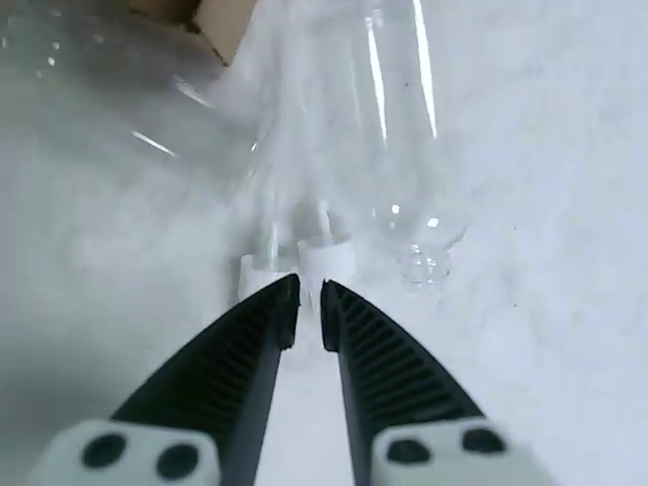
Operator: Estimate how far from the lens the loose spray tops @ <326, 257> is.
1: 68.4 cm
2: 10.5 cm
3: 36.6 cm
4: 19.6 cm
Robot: 4
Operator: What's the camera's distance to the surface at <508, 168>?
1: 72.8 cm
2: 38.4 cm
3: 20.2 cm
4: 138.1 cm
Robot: 3
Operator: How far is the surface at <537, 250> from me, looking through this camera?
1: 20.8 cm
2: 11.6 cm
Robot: 1
